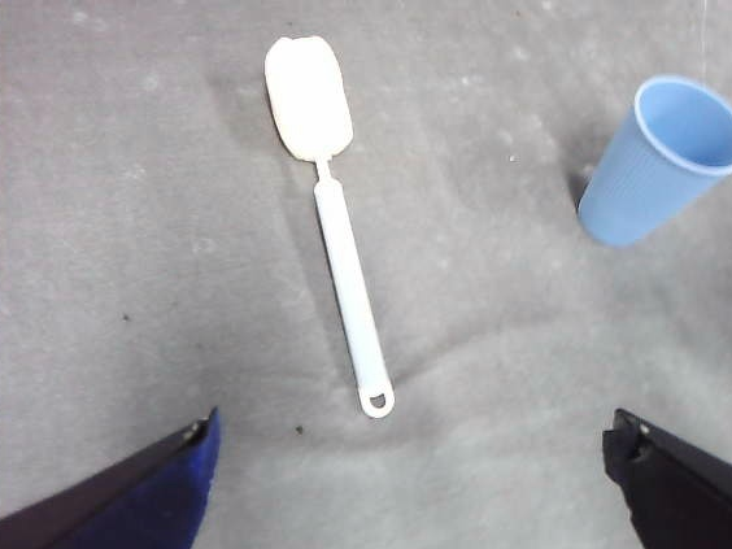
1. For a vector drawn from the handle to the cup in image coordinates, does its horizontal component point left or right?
Right.
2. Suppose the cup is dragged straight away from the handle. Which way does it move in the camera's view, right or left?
Right.
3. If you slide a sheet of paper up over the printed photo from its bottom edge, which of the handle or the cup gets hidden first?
The handle.
